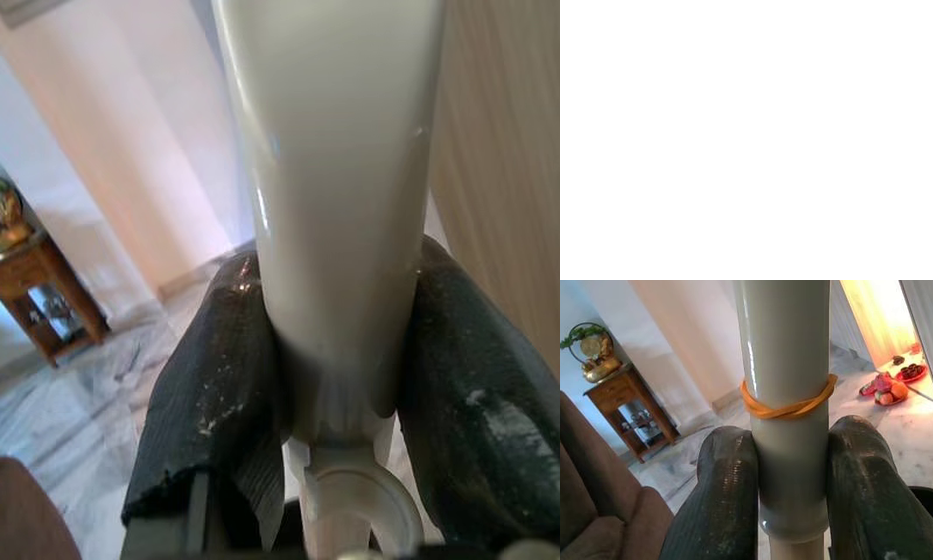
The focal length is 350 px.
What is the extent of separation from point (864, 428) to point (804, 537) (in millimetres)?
36

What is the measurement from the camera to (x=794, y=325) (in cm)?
7.2

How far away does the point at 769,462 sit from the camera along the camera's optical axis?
3.44 inches

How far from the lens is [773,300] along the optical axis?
70 mm

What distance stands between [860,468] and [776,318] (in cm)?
3.5

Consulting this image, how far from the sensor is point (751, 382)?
0.270ft

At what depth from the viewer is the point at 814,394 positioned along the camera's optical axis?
0.08m

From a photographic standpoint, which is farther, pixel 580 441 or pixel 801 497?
pixel 580 441

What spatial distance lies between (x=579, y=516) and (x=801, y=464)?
96.9 centimetres

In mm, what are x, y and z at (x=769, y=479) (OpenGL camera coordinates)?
(6, -16, -90)

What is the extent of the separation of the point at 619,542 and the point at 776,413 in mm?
943

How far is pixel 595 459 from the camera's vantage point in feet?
3.27

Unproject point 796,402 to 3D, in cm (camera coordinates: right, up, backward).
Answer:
(1.1, 0.4, -7.9)

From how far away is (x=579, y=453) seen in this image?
971mm

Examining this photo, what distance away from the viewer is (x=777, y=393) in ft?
0.26

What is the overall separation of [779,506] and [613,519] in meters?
0.95

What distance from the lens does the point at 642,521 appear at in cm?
102.0

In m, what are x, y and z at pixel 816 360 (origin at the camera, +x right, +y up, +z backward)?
(0.016, 0.013, -0.077)

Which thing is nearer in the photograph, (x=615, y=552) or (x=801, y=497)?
(x=801, y=497)
